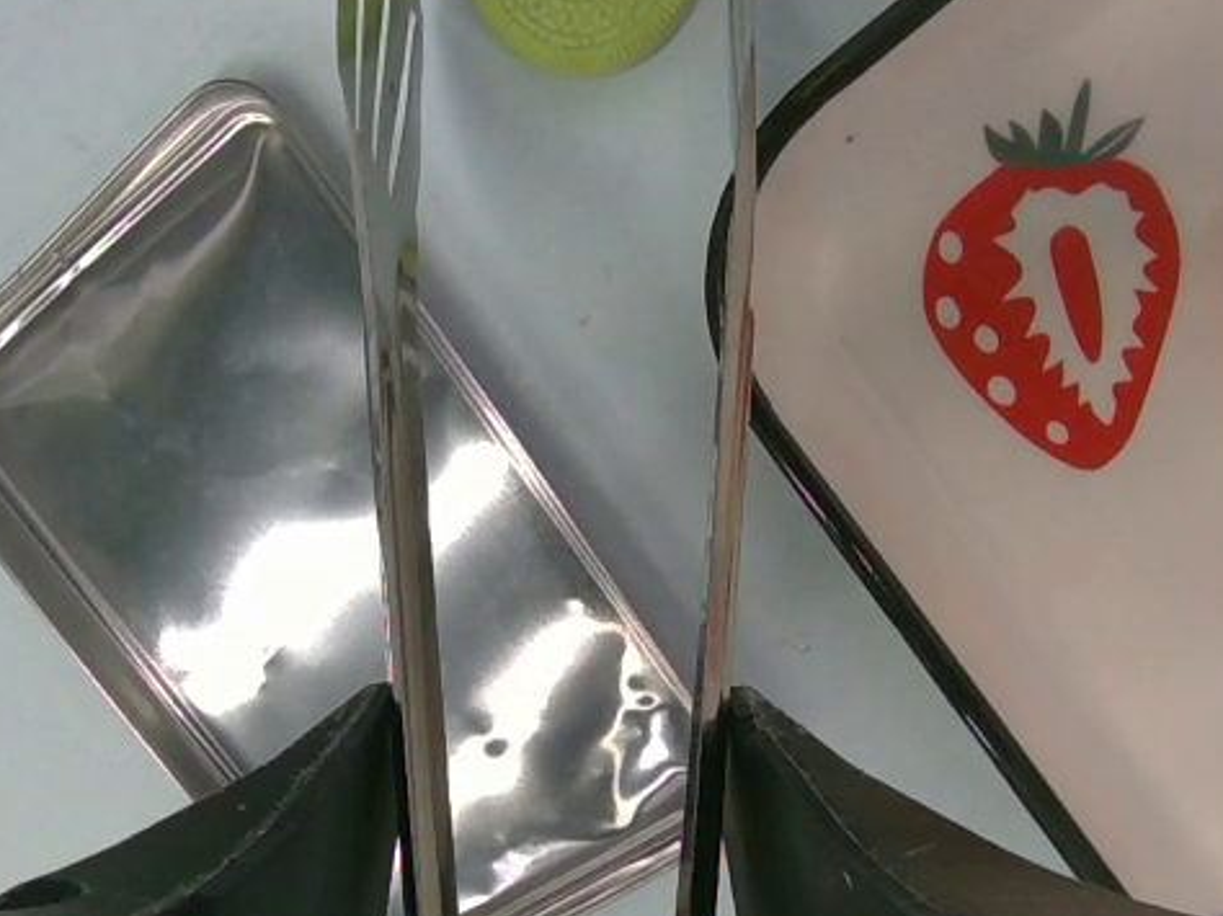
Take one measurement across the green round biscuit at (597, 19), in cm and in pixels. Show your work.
Real size: about 3.9 cm
Opposite edges: (483, 19), (682, 19)
Size in pixels = 682 - 483 = 199 px
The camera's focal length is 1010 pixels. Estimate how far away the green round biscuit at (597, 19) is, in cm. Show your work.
Depth = focal length * real size / size in pixels = 1010 * 3.9 / 199 = 19.8 cm
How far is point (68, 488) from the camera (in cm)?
24.0
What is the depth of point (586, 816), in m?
0.241
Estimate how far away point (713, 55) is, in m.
0.194
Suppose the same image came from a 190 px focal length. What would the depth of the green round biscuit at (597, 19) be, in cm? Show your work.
Depth = focal length * real size / size in pixels = 190 * 3.9 / 199 = 3.7 cm
